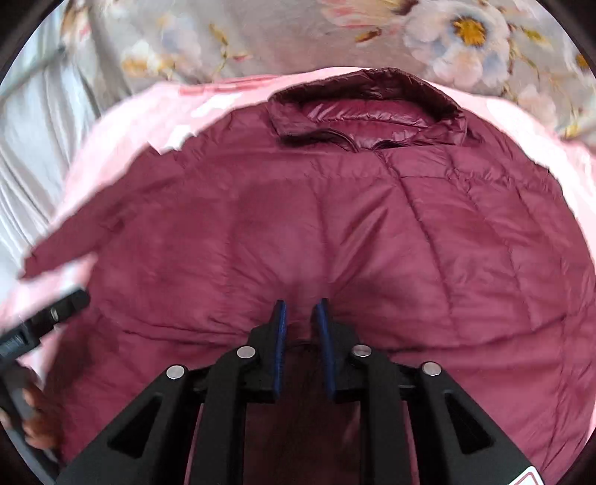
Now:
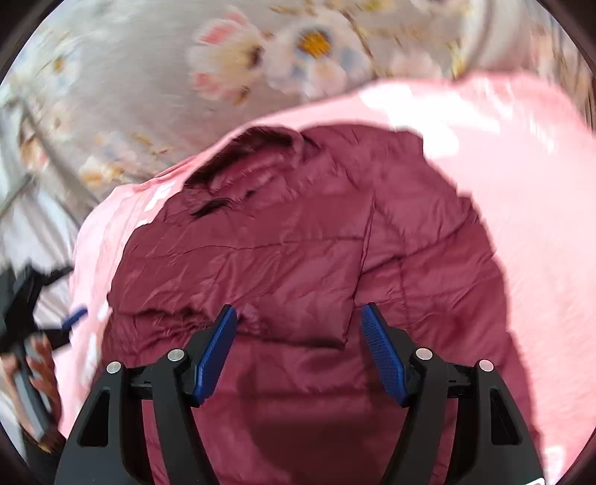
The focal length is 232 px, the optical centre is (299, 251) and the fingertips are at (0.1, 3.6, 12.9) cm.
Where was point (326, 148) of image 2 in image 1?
[483, 142]
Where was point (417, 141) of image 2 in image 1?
[559, 188]
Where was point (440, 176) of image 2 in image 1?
[586, 244]
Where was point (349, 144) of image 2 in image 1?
[504, 152]
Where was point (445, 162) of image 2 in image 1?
[584, 227]
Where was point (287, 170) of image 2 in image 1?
[441, 142]
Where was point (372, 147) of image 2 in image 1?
[528, 171]
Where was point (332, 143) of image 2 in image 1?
[489, 140]
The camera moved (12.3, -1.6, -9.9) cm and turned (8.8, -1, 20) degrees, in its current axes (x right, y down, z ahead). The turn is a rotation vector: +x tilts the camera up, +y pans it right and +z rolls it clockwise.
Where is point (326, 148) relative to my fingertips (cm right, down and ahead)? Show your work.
Match in image 1: (483, 142)
Lens distortion: too large to triangulate
Depth: about 28.4 cm
Right of the camera: about 3.5 cm
Down from the camera: about -13.5 cm
Offset = (right, down, depth) - fingertips = (3.5, -13.5, 28.4) - (0.1, 3.6, 12.9) = (3.4, -17.1, 15.5) cm
Between the fingers? no
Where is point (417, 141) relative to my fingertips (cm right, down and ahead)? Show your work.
Match in image 1: (559, 188)
Lens distortion: too large to triangulate
Depth: about 22.5 cm
Right of the camera: about 13.8 cm
Down from the camera: about -12.9 cm
Offset = (right, down, depth) - fingertips = (13.8, -12.9, 22.5) - (0.1, 3.6, 12.9) = (13.7, -16.5, 9.6) cm
Between the fingers? no
